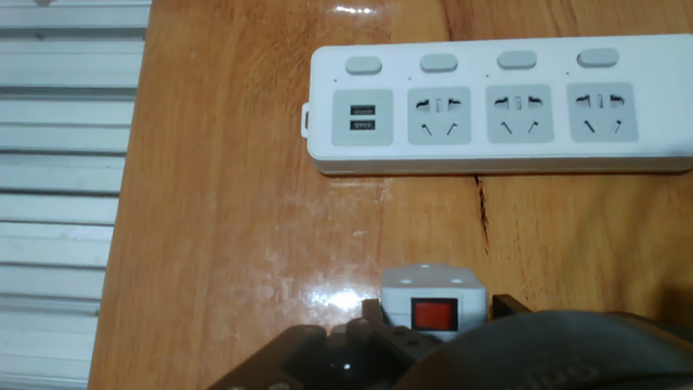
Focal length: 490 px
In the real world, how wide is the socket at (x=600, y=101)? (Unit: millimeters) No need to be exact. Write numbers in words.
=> thirty-four millimetres
